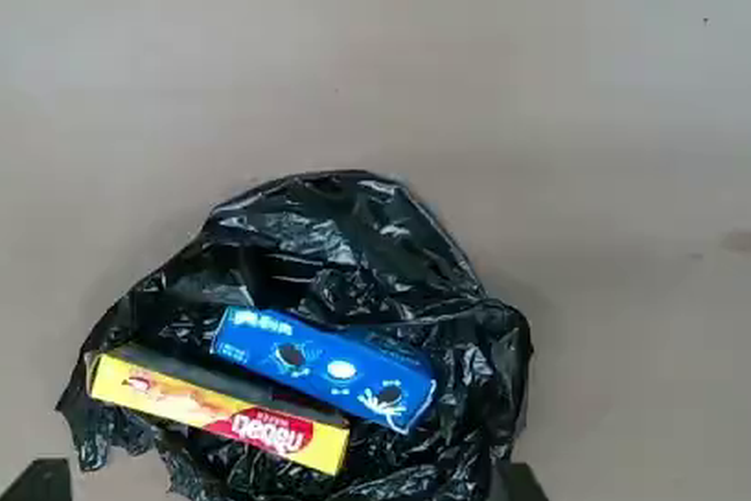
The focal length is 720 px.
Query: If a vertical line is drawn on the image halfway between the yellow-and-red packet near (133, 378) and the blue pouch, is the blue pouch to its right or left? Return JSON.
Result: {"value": "right"}
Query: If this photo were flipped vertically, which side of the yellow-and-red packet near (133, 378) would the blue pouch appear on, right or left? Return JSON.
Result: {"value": "right"}
